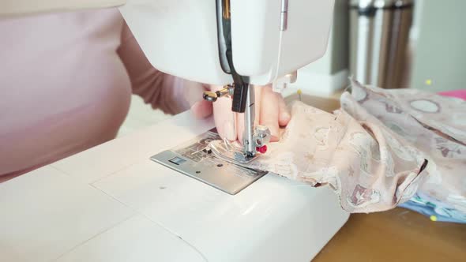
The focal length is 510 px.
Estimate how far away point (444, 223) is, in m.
0.408
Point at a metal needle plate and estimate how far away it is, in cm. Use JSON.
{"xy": [208, 165], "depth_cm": 42.5}
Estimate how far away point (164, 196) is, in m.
0.386
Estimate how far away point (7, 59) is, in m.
0.516
